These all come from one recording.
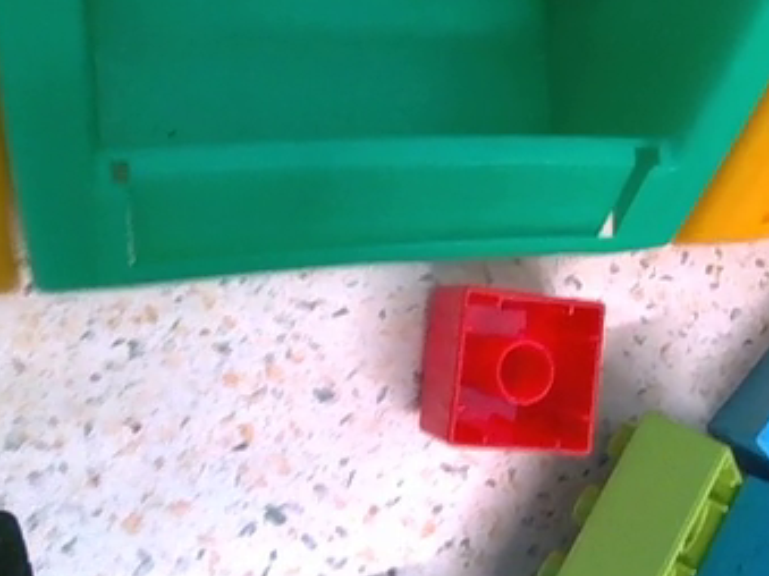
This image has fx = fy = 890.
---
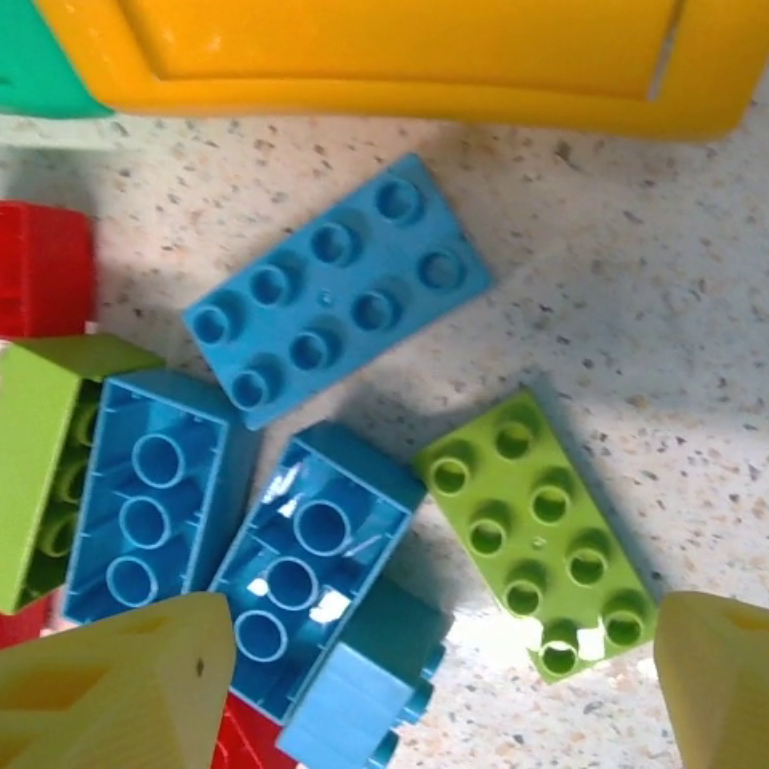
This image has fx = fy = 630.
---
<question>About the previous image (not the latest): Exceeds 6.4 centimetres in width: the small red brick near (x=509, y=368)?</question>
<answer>no</answer>
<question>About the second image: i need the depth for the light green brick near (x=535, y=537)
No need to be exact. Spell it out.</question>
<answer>fourteen centimetres</answer>
